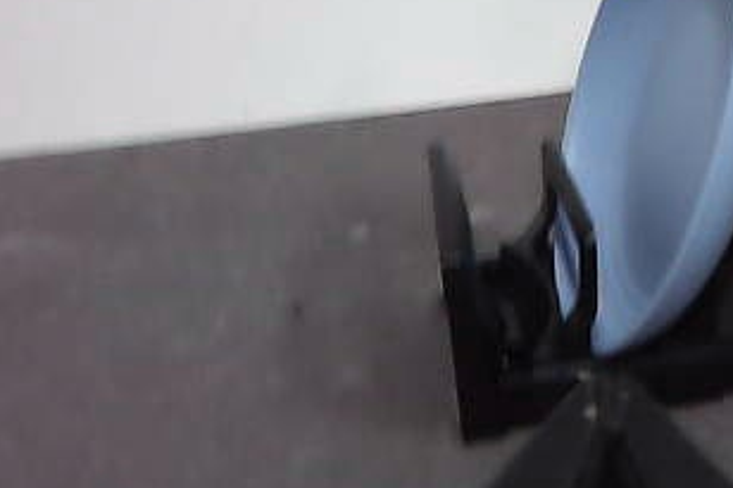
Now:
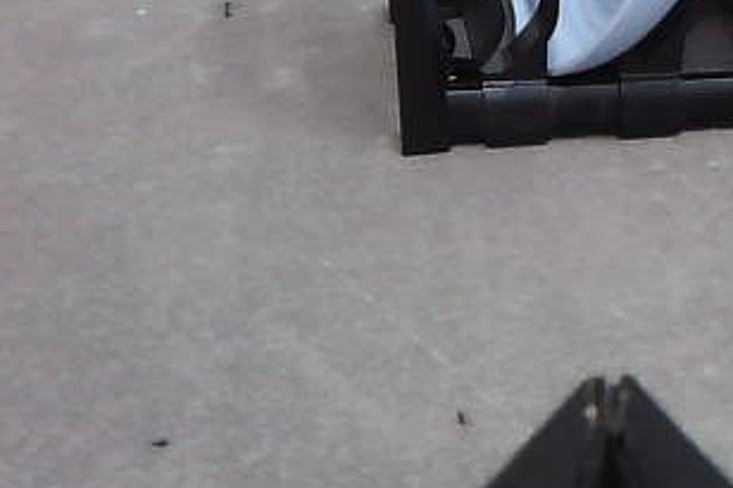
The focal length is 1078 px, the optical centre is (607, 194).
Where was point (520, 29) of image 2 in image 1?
[565, 314]
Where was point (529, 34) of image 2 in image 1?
[573, 322]
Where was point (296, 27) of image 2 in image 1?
[360, 323]
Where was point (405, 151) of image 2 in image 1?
[465, 441]
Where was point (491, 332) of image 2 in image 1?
out of view
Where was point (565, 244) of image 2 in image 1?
out of view
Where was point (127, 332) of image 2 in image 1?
out of view
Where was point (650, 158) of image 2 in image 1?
[696, 426]
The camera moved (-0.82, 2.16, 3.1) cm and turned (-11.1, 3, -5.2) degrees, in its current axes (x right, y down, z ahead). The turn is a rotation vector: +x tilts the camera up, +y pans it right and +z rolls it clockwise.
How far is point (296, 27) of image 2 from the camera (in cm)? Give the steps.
Match in image 1: (360, 323)
Lens distortion: small
Corrected for the turn = (360, 323) rotated by (11.1, -3, 5.2) degrees = (299, 88)
Parallax in y = 88 − 27 = 61 px
Pixels from centre = 88 − 194 = -106 px
Depth = (focal length × move down − pixels from centre × move ahead) / parallax = (1078 × 2.16 − (-106) × 3.1) / 61 = (2328.48 − (-328.6)) / 61 = 2657.08 / 61 = 43.6 cm
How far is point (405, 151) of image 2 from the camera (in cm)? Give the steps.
Match in image 1: (465, 441)
Lens distortion: small
Corrected for the turn = (465, 441) rotated by (11.1, -3, 5.2) degrees = (399, 213)
Parallax in y = 213 − 151 = 62 px
Pixels from centre = 213 − 194 = 19 px
Depth = (focal length × move down − pixels from centre × move ahead) / parallax = (1078 × 2.16 − 19 × 3.1) / 62 = (2328.48 − 58.9) / 62 = 2269.58 / 62 = 36.6 cm
